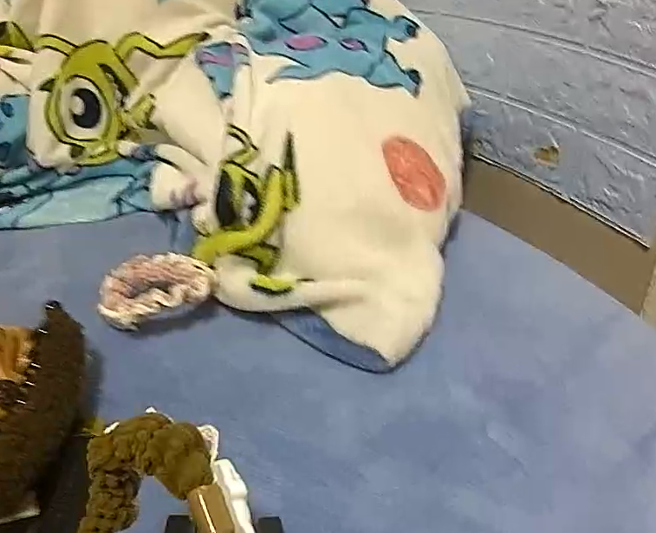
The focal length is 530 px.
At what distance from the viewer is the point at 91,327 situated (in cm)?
31.3

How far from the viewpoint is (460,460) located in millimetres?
218

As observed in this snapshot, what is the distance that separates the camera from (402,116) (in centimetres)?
37.9

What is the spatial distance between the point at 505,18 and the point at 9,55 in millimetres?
549

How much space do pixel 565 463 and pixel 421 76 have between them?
1.140 feet

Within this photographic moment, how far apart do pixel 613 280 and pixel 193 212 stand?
1.283ft

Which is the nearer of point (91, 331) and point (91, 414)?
point (91, 414)

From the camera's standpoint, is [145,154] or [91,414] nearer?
[91,414]

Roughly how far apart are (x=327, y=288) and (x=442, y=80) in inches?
11.66

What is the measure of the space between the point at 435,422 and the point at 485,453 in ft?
0.095

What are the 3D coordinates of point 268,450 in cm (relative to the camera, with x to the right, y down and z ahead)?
(-2.6, 8.1, 22.5)

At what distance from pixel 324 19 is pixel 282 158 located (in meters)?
0.263

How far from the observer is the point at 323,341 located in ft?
0.924

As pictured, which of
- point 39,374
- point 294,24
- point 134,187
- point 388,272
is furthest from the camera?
point 294,24

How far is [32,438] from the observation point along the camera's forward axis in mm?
196

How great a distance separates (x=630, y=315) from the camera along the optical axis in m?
0.329

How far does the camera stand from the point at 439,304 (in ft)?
1.056

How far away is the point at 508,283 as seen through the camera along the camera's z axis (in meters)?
0.344

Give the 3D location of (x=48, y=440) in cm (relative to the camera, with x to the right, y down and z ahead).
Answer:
(-12.3, 7.4, 20.1)

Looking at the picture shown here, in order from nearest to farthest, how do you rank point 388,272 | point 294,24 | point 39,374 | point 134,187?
point 39,374
point 388,272
point 134,187
point 294,24

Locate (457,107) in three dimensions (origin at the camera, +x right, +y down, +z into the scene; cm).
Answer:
(13.0, -15.9, 49.9)

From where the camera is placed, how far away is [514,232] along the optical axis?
568mm

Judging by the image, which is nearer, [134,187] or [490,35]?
[134,187]
